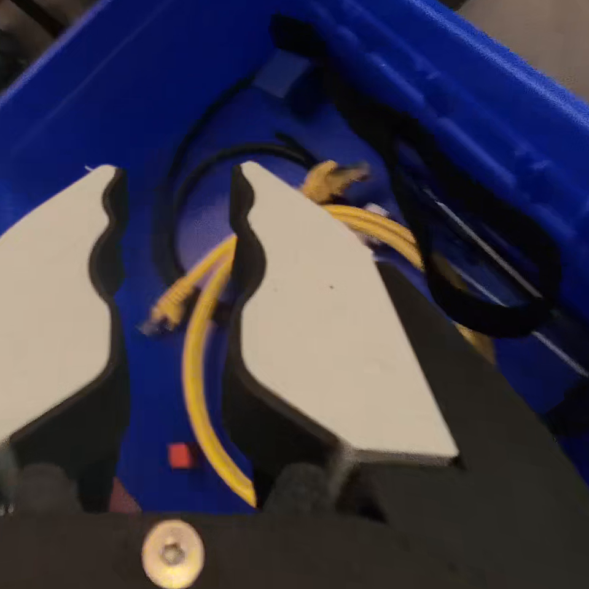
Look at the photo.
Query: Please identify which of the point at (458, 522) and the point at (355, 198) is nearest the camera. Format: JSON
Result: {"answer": "point at (458, 522)"}
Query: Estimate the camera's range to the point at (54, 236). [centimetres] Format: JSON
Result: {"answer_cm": 8.9}
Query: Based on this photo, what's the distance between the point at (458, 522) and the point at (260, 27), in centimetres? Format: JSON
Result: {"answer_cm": 27.9}
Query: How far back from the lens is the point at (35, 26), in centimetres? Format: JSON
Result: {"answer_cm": 172.0}
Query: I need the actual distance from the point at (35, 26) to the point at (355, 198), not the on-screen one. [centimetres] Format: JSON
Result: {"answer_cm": 212.2}
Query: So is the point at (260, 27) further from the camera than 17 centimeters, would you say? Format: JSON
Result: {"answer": true}
